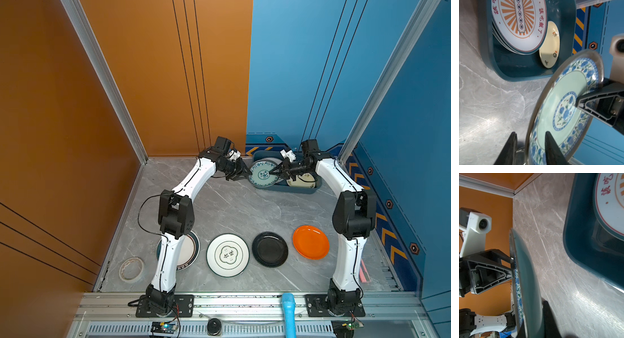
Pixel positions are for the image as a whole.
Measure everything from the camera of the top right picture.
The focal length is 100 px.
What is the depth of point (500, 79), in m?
0.251
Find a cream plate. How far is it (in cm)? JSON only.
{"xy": [550, 44], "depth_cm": 39.1}
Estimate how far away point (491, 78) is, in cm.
23.2
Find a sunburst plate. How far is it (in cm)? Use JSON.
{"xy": [520, 21], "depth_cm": 23.5}
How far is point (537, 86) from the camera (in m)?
0.379
